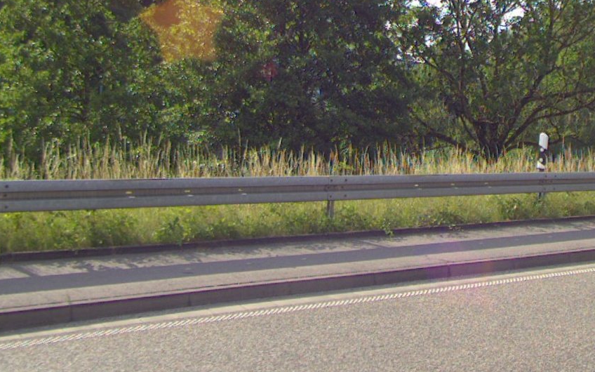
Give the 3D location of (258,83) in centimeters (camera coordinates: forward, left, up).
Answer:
(1788, 99, 255)

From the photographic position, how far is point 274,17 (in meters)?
18.8

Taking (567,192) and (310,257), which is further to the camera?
(567,192)

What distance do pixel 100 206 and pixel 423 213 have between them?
14.2ft

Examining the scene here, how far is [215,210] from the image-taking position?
8490 millimetres

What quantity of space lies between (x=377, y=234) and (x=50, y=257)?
12.7ft

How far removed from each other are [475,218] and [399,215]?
1284 millimetres

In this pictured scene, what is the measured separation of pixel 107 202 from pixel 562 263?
530 cm

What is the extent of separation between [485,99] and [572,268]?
20.6 m

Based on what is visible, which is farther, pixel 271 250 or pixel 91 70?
pixel 91 70

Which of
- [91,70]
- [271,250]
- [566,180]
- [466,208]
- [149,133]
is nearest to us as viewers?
[271,250]

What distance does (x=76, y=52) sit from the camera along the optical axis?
20967 millimetres

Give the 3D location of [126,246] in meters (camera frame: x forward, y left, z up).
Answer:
(7.61, 1.82, -0.60)

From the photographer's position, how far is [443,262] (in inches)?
304

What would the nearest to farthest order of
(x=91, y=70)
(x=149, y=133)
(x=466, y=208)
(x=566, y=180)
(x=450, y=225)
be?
(x=450, y=225) → (x=466, y=208) → (x=566, y=180) → (x=149, y=133) → (x=91, y=70)

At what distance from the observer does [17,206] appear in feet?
23.9

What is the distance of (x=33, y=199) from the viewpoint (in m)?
7.27

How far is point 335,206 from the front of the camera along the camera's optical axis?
9367 millimetres

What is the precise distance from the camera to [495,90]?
93.7 ft

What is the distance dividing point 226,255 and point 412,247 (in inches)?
89.4

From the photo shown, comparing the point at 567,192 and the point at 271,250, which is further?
the point at 567,192

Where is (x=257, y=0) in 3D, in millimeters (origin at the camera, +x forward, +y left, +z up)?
(18558, 1076, 4835)

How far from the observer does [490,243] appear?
861 cm
